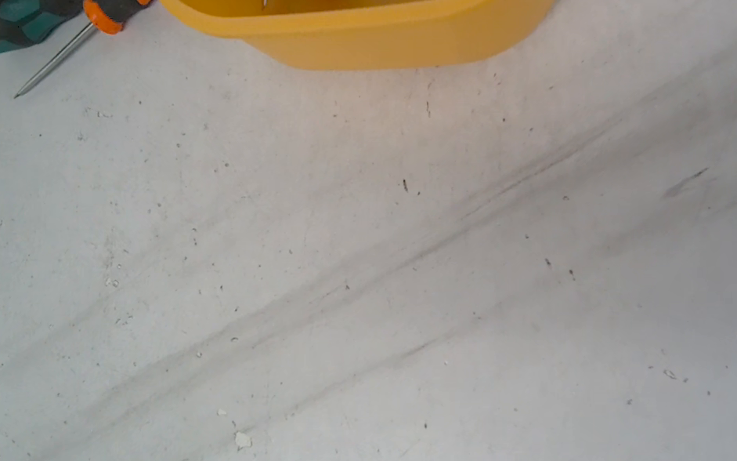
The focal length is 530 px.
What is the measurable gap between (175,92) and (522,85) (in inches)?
6.86

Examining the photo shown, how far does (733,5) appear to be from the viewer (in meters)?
0.18

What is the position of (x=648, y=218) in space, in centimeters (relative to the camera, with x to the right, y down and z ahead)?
(10.4, -0.4, 18.6)

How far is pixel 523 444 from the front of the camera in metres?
0.19

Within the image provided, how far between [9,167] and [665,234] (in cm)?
34.1

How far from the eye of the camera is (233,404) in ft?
0.80

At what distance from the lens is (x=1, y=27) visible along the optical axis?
29.7 centimetres

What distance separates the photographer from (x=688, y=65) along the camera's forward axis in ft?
0.61

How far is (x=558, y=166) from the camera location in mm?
200

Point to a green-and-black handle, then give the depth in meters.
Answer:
[29, 9], 0.292 meters

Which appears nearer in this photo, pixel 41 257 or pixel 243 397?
pixel 243 397

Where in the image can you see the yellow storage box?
(371, 34)

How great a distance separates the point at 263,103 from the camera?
257mm

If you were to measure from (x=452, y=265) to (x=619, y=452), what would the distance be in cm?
8.8

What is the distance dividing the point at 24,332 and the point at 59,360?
0.03 metres

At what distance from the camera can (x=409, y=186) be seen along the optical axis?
0.22 m

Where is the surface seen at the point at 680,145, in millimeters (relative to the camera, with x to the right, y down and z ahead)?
(115, -29, 184)

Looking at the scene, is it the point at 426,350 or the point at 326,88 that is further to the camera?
the point at 326,88

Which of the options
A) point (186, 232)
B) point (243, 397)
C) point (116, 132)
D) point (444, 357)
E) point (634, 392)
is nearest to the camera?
point (634, 392)
